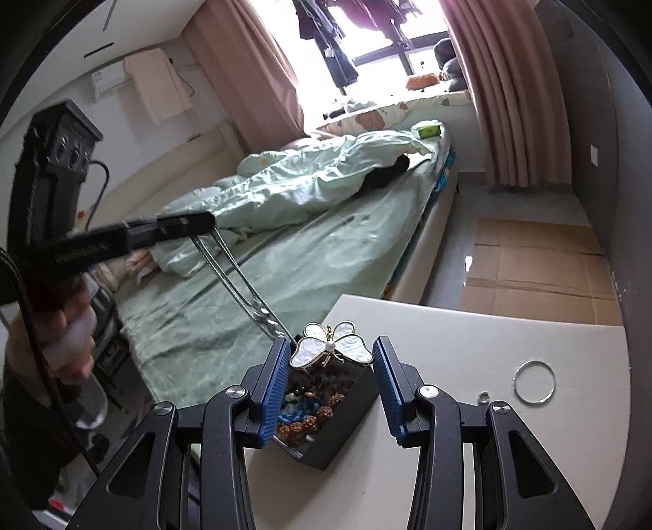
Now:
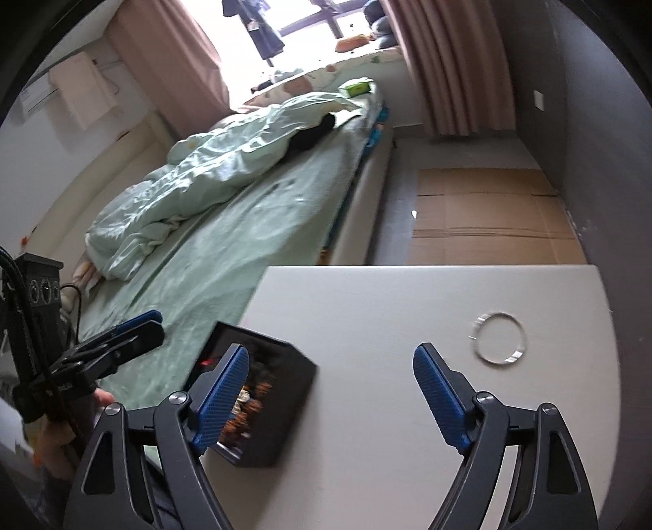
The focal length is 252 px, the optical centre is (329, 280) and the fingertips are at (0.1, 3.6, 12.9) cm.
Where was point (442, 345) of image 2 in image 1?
[484, 380]
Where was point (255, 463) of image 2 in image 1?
[312, 463]
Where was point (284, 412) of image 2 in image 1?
[346, 422]
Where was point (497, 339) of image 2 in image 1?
[533, 383]
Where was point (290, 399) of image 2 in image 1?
[354, 412]
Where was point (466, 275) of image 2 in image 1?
[515, 326]
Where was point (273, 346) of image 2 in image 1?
[346, 364]
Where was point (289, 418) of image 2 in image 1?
[348, 429]
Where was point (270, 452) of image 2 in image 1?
[326, 456]
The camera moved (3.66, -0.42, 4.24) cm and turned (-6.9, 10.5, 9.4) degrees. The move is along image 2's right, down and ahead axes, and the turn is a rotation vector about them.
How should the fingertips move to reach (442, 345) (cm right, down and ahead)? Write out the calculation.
In image 1: (484, 380)
Lens distortion: too large to triangulate
Depth by eye ≈ 20.5 cm
Right of the camera ≈ 10.1 cm
Down from the camera ≈ 5.8 cm
From the fingertips = (right, down, depth) - fingertips = (10.1, 5.8, 20.5) - (0.1, 3.6, 12.9) = (10.0, 2.2, 7.6) cm
Would closing now pinch that exact spot? no
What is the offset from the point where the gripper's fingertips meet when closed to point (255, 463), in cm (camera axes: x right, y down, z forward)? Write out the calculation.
In image 1: (312, 463)
Lens distortion: too large to triangulate
Depth by eye ≈ 16.2 cm
Right of the camera ≈ -6.2 cm
Down from the camera ≈ 15.2 cm
From the fingertips = (right, down, depth) - fingertips = (-6.2, 15.2, 16.2) - (0.1, 3.6, 12.9) = (-6.3, 11.6, 3.3) cm
Would closing now pinch that exact spot? no
